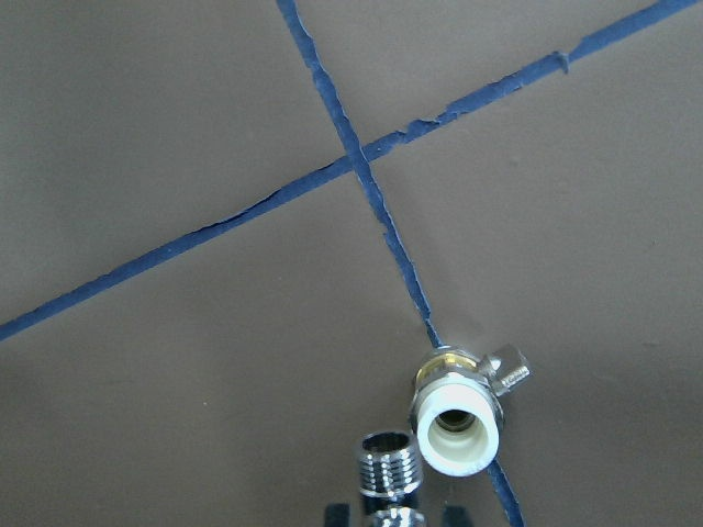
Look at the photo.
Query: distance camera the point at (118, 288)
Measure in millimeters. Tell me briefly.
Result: Somewhere near 337 mm.
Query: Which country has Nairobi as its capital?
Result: Kenya
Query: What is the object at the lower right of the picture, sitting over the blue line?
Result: It's a white plastic and metal valve fitting with a small metal handle on its side.
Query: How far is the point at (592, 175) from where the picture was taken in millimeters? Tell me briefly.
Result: 282 mm or so.
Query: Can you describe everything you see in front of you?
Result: I see a plain grey-brown surface with two uneven blue lines crossing on it. Towards the bottom there is a white and metal valve fitting, and next to it a shiny threaded metal piece near the bottom edge. The rest of the surface is mostly empty.
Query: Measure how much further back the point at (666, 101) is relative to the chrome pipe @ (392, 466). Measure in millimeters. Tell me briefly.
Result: 91 mm, approximately.
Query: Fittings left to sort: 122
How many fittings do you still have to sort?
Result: 122 fittings
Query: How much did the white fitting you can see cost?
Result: I can't tell its price from the photo.
